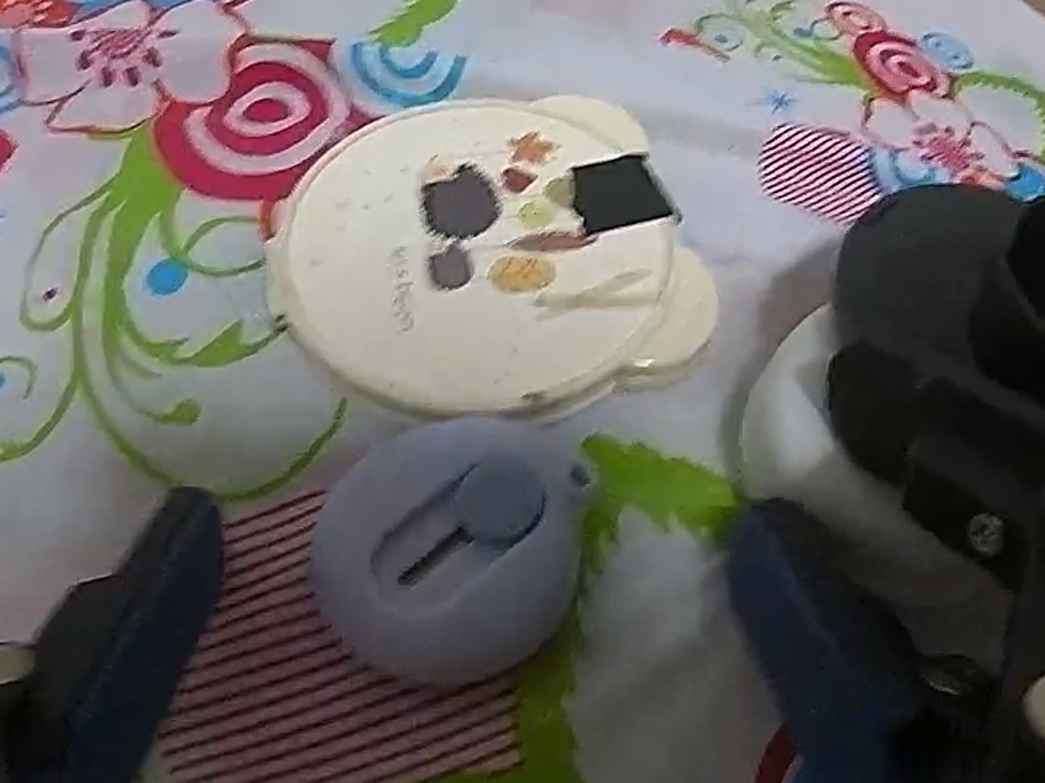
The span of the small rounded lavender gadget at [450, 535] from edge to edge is 38 mm.
